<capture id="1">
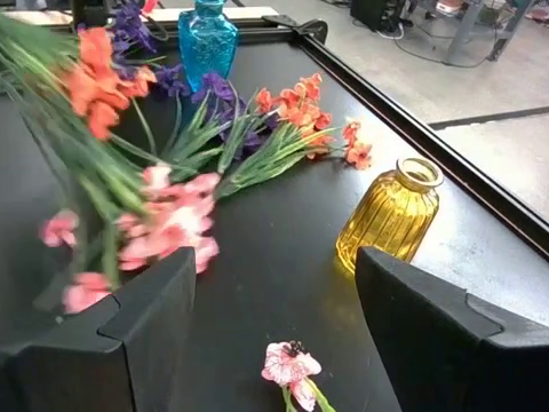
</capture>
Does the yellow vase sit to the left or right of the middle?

right

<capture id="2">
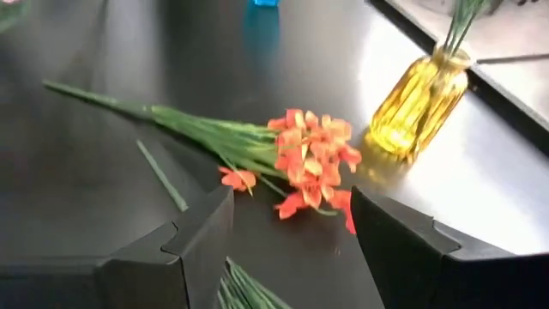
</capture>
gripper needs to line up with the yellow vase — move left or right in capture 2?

right

